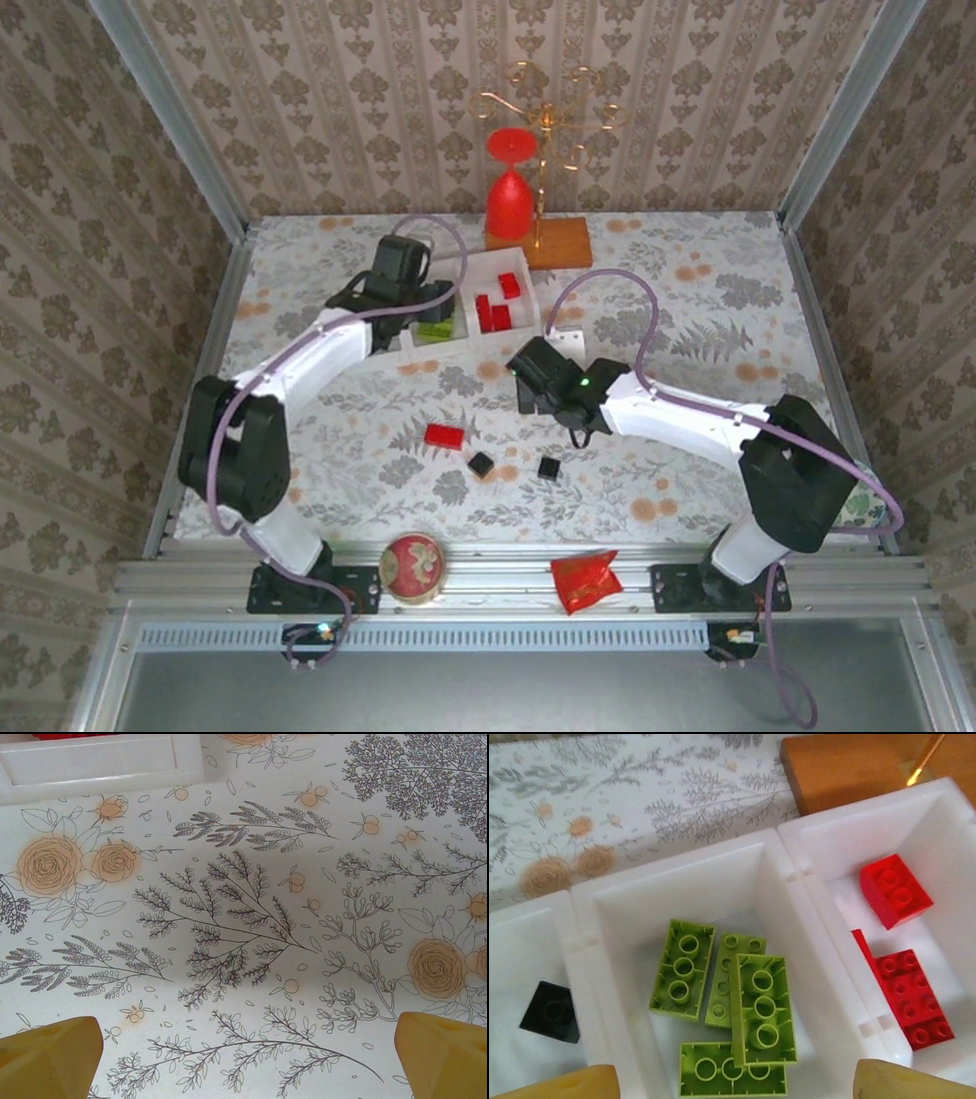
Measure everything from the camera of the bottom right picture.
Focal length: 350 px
TCP to the white tray at (795, 869), side/vertical/depth components? (Unit: cm)
Answer: right: 3.4 cm, up: 2.7 cm and forward: 12.8 cm
From the tips of the fingers, how far is it to the single black brick at (550, 1011)? (Unit: cm)
Answer: roughly 17.2 cm
